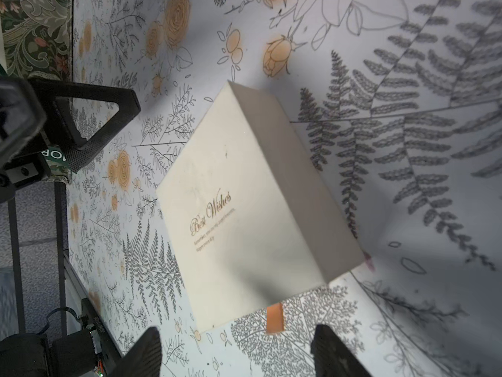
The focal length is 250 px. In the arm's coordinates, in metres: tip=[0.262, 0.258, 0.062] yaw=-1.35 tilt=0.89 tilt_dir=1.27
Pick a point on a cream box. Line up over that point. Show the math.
Cream box: pixel (262, 239)
Spot straight below the gripper: (308, 298)
Error right in the picture ≈ -0.001 m
Error up in the picture ≈ 0.034 m
Picture right, in the arm's axes = (cos(yaw), sin(yaw)) = (cos(-1.35), sin(-1.35)) = (0.219, -0.976)
Picture up, in the arm's axes = (-sin(yaw), cos(yaw)) = (0.976, 0.219)
Move = error right × picture right + error up × picture up = -0.001 × (0.219, -0.976) + 0.034 × (0.976, 0.219) = (0.033, 0.008) m
Target = tip + move = (0.262, 0.258) + (0.033, 0.008) = (0.295, 0.266) m
Length of the move = √(0.033² + 0.008²) = 0.034 m
Already lined up (within 0.02 m)? 0.034 ≥ 0.02, so no
